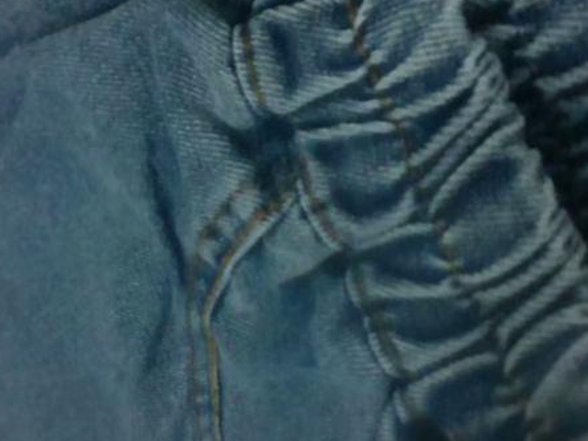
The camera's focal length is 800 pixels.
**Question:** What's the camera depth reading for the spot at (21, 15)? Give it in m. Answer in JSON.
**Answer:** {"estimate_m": 0.228}

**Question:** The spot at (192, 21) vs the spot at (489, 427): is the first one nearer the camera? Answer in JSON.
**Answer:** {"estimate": false}

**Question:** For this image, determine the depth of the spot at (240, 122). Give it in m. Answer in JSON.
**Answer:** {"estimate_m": 0.174}

